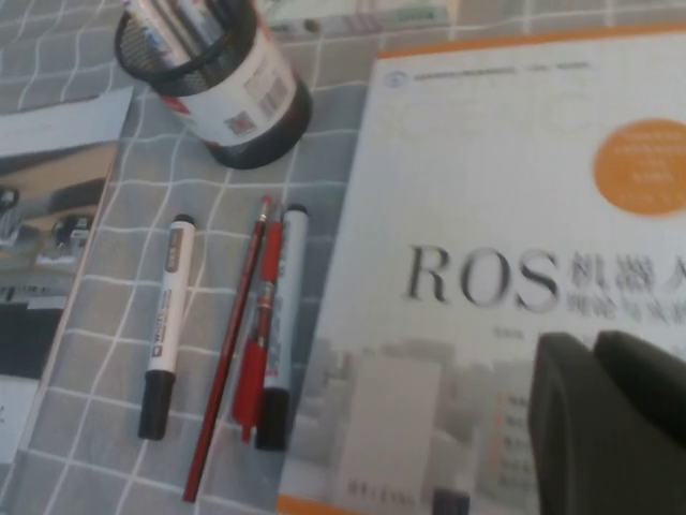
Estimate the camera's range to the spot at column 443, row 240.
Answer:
32.1 cm.
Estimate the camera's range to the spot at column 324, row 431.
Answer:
30.2 cm.
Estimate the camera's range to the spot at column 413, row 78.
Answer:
36.9 cm.
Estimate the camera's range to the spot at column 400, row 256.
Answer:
32.5 cm.
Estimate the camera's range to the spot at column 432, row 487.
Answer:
27.5 cm.
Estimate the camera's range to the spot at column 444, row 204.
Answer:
32.9 cm.
